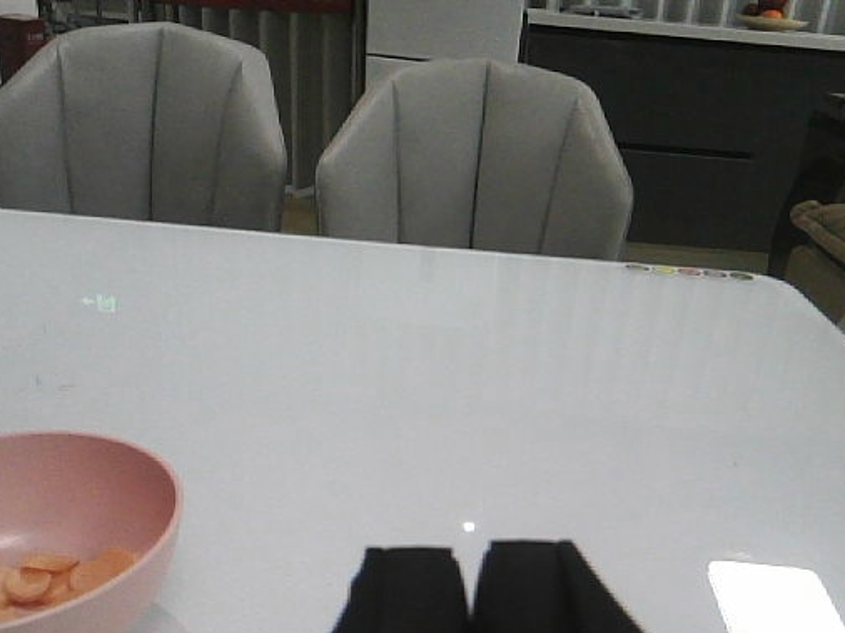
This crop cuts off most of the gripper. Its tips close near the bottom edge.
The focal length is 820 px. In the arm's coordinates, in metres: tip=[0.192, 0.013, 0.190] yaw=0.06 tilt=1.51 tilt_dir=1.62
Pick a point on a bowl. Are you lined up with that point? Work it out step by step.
Bowl: pixel (5, 500)
Where the gripper would land, going straight down: (472, 606)
Gap right in the image ~ -0.202 m
Gap up in the image ~ 0.227 m
Image right, in the arm's axes = (cos(yaw), sin(yaw)) = (cos(0.06), sin(0.06)) = (0.998, 0.060)
Image up, in the arm's axes = (-sin(yaw), cos(yaw)) = (-0.060, 0.998)
Move = gap right * image right + gap up * image up = -0.202 * (0.998, 0.060) + 0.227 * (-0.060, 0.998) = (-0.215, 0.214) m
Goal = tip + move = (0.192, 0.013) + (-0.215, 0.214) = (-0.023, 0.227) m
Distance to move = sqrt((-0.215)**2 + 0.214**2) = 0.303 m
Lined up (within 0.02 m)? 0.303 >= 0.02, so no
